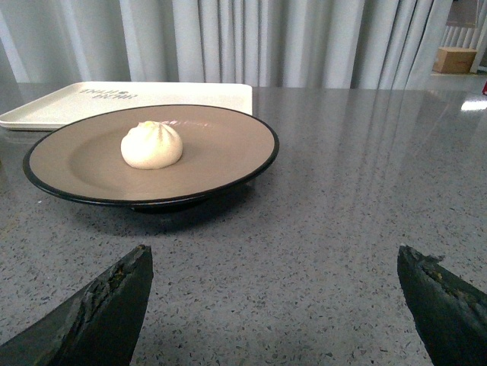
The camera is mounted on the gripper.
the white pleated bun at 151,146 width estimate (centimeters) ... 6
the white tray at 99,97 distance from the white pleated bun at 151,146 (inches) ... 16
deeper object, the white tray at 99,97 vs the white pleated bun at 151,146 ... white tray
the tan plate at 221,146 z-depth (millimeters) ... 329
